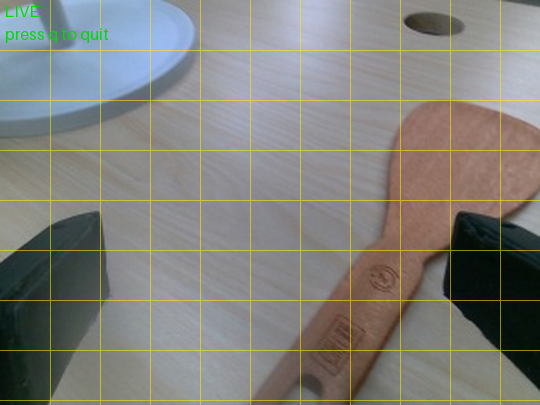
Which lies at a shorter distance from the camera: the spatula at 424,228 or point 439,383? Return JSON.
{"answer": "point 439,383"}
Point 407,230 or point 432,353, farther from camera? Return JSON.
{"answer": "point 407,230"}
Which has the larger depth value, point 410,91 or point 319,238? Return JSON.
{"answer": "point 410,91"}
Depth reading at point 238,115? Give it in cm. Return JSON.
{"answer_cm": 23.5}
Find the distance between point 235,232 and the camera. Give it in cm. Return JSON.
{"answer_cm": 17.2}
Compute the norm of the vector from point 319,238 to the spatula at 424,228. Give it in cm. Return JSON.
{"answer_cm": 4.6}
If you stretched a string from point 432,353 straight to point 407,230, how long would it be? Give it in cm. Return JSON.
{"answer_cm": 5.2}
